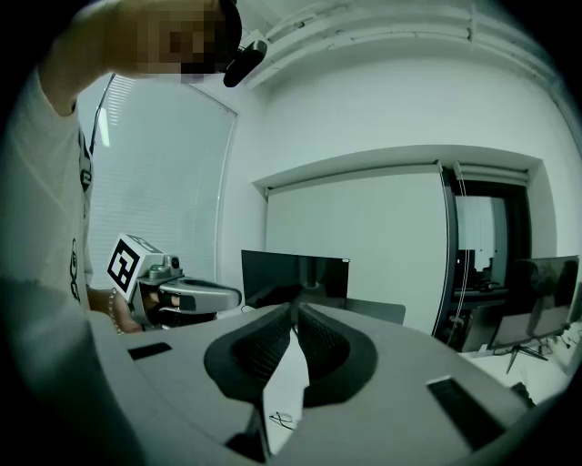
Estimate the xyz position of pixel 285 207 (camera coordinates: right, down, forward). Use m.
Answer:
(-0.066, -0.238, 1.137)

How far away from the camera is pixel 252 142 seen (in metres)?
1.140

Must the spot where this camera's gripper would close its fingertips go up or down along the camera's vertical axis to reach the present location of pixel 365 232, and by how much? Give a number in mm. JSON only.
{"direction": "up", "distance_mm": 71}

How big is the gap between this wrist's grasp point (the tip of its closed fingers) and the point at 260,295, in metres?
0.773

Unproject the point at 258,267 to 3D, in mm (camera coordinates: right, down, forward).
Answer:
(-200, 186, 783)

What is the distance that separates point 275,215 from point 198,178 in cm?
67.0

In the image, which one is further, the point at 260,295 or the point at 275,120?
the point at 275,120

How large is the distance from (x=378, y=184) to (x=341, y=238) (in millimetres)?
419

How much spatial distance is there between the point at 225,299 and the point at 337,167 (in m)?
0.963

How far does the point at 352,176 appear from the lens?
0.835 metres

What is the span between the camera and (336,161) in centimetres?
79.0

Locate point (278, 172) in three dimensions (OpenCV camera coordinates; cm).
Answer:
(-10.8, -47.6, 98.6)

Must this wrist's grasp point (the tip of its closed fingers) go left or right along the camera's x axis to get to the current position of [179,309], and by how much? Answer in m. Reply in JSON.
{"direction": "left", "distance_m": 0.132}

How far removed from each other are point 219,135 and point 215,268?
1.065 meters

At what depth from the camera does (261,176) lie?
42.90 inches

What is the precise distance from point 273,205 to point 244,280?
688mm

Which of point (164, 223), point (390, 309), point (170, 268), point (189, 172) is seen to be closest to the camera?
point (170, 268)

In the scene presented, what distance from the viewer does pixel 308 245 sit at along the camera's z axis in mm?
998

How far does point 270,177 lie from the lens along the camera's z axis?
106.7cm

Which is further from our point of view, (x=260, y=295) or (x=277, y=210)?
(x=277, y=210)

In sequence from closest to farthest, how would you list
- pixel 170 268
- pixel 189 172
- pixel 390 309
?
pixel 170 268 → pixel 390 309 → pixel 189 172

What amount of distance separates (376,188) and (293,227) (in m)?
0.654

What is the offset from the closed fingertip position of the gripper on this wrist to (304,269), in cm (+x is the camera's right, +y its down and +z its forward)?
(5.9, 10.8, 52.5)

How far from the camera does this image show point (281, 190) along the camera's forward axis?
1.169m

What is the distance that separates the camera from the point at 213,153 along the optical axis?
0.879m

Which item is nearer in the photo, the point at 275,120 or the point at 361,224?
the point at 361,224

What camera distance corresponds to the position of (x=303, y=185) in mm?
1044
